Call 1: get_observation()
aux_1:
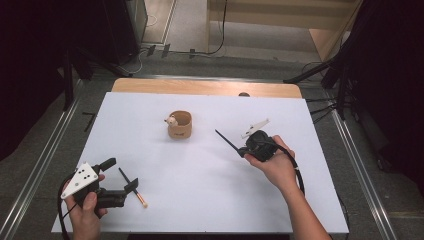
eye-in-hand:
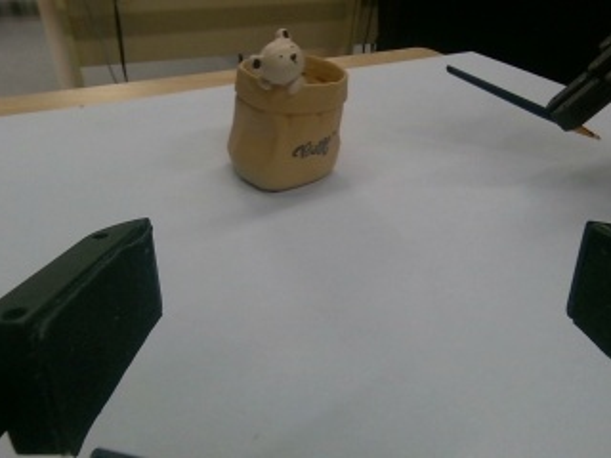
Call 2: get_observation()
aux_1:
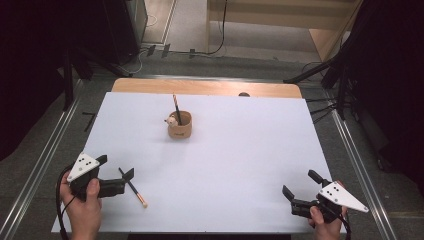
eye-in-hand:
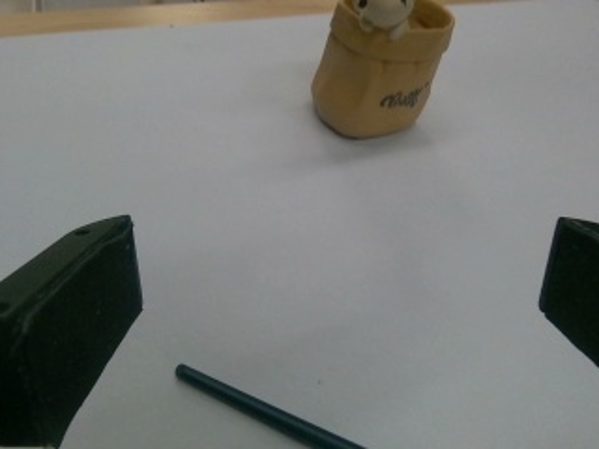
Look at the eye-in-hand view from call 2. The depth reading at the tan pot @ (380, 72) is 251 millimetres.
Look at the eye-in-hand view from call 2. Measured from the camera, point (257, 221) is 230 millimetres away.
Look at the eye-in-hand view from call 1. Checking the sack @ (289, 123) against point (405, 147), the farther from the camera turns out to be point (405, 147).
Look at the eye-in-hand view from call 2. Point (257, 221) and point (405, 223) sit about 87 millimetres from each other.
